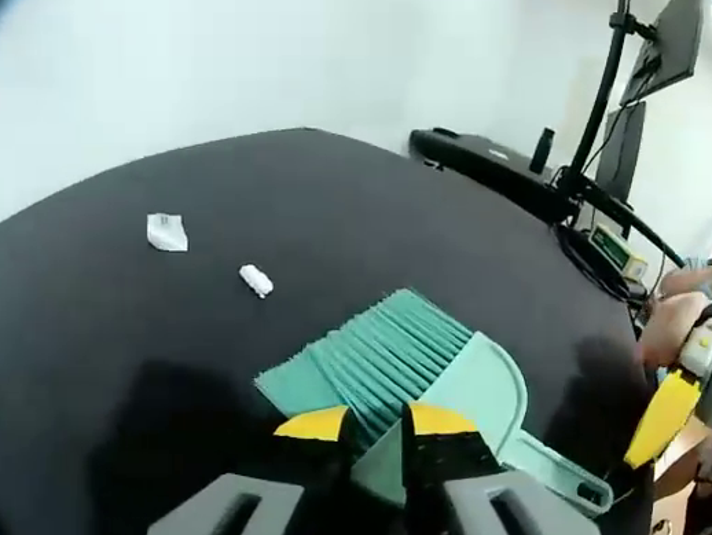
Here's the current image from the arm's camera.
how far apart the surface at (x=399, y=526) and the mint dustpan at (x=484, y=384)
A: 5.1 centimetres
B: 29.1 centimetres
C: 16.3 centimetres
D: 9.1 centimetres
Answer: D
Let me know the depth of the mint dustpan at (x=484, y=384).
A: 14.2 centimetres
B: 9.1 centimetres
C: 5.8 centimetres
Answer: A
Which would the camera see as farther away: the surface at (x=334, y=150) or the surface at (x=129, y=284)?
A: the surface at (x=334, y=150)
B: the surface at (x=129, y=284)
Answer: A
I need to know: is the mint handle at (x=562, y=469) over 6 centimetres from the camera?
A: Yes
B: No
Answer: A
